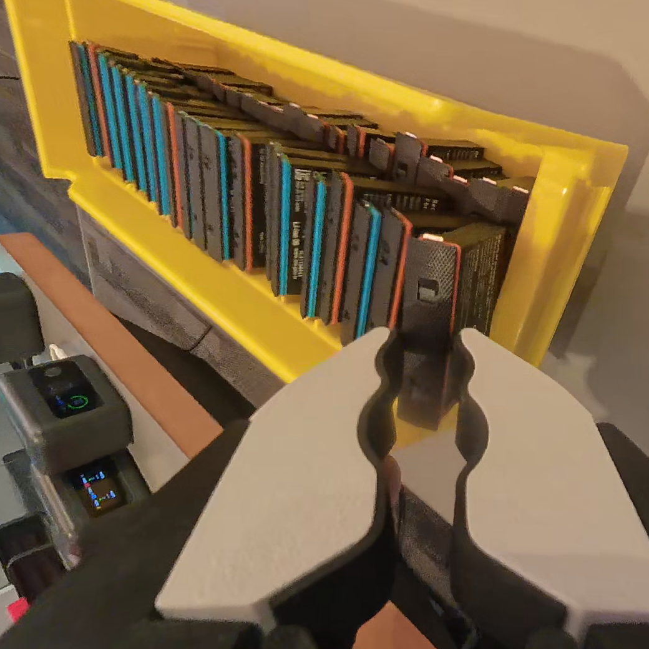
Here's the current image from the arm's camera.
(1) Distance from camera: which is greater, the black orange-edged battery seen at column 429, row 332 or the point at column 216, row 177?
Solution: the point at column 216, row 177
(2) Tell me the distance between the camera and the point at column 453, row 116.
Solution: 4.5 inches
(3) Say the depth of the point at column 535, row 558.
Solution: 2.4 inches
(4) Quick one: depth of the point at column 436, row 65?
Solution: 8.9 inches
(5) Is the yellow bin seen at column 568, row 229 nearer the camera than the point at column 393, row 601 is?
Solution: yes
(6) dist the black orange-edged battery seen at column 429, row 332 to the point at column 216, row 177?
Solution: 5.4 inches
